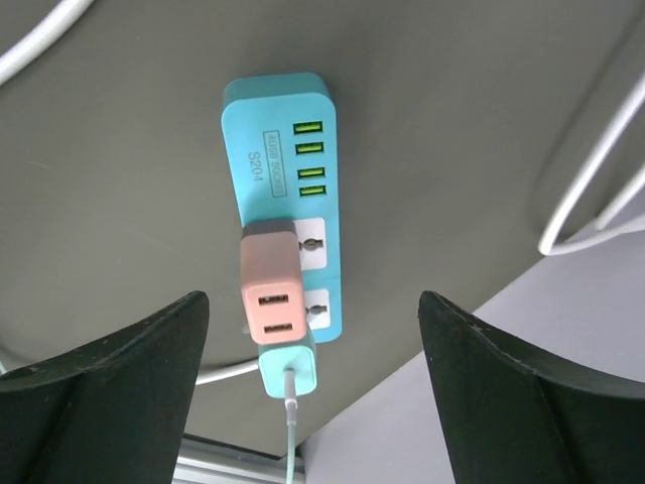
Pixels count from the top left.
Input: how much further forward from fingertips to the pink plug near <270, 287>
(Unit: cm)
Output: 1.1 cm
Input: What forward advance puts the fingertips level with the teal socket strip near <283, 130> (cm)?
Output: 6.7 cm
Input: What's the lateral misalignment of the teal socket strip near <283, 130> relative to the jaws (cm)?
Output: left: 1.3 cm
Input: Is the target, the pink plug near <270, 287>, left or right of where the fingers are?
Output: left
